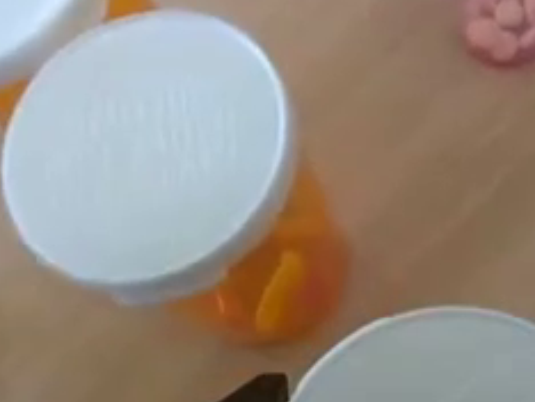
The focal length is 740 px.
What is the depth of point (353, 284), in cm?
17.3
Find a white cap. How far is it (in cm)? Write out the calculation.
Pixel: (149, 135)
Opposite edges: (45, 261), (256, 49)
Span in the image = sqrt((256 - 45)**2 + (261 - 49)**2) = 299 px
True span ~ 4.4 cm
Distance = focal length * true span / span in the image = 740 * 4.4 / 299 = 10.9 cm
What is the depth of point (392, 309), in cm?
16.9
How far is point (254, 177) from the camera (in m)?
0.107
